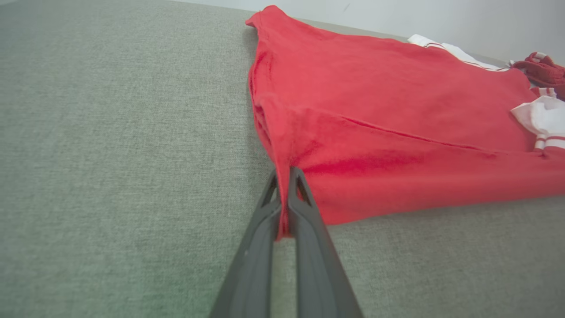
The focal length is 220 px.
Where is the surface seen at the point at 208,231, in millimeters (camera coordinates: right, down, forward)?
(-40, 34, 116)

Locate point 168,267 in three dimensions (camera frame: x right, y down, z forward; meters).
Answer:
(-0.056, 0.049, 0.104)

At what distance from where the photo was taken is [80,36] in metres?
0.198

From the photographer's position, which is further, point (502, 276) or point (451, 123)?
point (451, 123)

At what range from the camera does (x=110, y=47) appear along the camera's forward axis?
0.624 ft

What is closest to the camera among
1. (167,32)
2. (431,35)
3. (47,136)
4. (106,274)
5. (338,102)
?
(106,274)

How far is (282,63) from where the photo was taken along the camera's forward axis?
8.33 inches

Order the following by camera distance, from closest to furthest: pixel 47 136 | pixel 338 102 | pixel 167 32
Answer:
pixel 47 136 < pixel 338 102 < pixel 167 32

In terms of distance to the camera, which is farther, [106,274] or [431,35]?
[431,35]

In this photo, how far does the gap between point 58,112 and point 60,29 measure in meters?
0.146

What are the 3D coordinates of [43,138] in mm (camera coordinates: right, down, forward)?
(-149, -18, 125)

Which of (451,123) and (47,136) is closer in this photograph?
(47,136)

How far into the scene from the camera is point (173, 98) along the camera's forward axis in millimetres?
162

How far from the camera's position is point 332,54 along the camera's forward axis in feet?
0.808

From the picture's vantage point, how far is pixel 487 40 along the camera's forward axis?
63.0cm

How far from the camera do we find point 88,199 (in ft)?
0.369

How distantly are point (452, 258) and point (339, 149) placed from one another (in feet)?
0.338

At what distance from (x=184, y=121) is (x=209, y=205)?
6.8 centimetres

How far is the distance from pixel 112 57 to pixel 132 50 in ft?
0.060

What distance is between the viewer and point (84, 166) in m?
0.121

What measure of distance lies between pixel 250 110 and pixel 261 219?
0.114 metres

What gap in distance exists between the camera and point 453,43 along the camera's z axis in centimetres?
62.4

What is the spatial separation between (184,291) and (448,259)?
0.521ft
